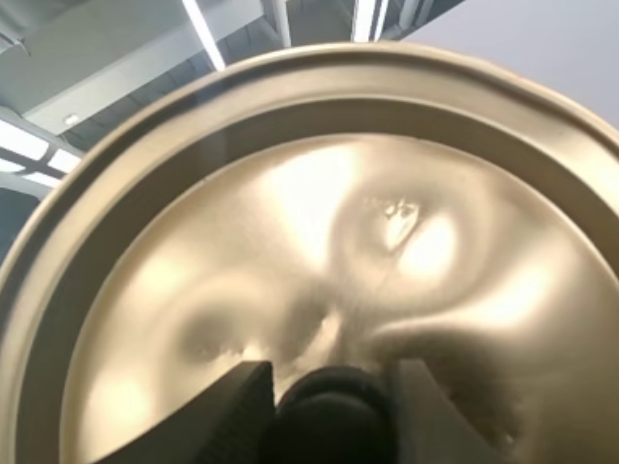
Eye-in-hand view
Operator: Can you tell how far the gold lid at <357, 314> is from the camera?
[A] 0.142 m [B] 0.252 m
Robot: A
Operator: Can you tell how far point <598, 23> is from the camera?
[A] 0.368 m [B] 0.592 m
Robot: A
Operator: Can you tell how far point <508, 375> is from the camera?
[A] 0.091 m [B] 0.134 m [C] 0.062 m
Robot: B
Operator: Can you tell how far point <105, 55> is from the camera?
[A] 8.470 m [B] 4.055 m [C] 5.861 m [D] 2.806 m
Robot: D
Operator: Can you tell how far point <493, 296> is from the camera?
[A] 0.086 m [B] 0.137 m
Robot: B
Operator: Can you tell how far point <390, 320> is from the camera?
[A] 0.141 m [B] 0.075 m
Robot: A
